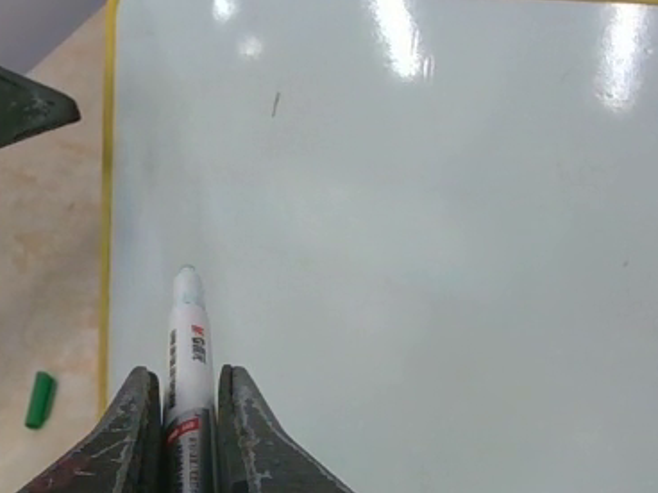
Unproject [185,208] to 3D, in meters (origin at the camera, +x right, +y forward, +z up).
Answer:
(-0.074, 0.389, 0.020)

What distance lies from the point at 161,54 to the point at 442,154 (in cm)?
14.9

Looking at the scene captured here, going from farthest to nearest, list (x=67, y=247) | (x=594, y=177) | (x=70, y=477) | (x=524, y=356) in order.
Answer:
(x=67, y=247) → (x=524, y=356) → (x=594, y=177) → (x=70, y=477)

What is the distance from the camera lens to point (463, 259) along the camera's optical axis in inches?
12.95

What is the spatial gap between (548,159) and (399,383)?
11.8 centimetres

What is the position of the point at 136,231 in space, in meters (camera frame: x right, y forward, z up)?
(-0.103, 0.405, 0.008)

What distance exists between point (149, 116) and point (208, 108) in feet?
0.119

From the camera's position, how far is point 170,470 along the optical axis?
113mm

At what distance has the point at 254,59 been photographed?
35.4 cm

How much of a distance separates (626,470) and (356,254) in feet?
0.452

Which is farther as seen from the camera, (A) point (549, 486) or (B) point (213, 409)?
(A) point (549, 486)

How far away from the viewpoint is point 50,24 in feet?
2.877

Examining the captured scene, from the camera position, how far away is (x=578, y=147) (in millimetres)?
298

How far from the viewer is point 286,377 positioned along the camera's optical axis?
38.0 cm

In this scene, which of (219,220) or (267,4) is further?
(219,220)

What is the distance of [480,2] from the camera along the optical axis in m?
0.303

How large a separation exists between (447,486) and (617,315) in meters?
0.108

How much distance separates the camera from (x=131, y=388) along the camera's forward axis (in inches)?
5.08

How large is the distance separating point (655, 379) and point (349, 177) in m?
0.143

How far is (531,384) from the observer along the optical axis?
0.327 m

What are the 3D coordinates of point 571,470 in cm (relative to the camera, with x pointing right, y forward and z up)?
(9.7, 32.5, -9.1)

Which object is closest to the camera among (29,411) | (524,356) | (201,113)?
(524,356)

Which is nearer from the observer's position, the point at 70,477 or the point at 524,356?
the point at 70,477
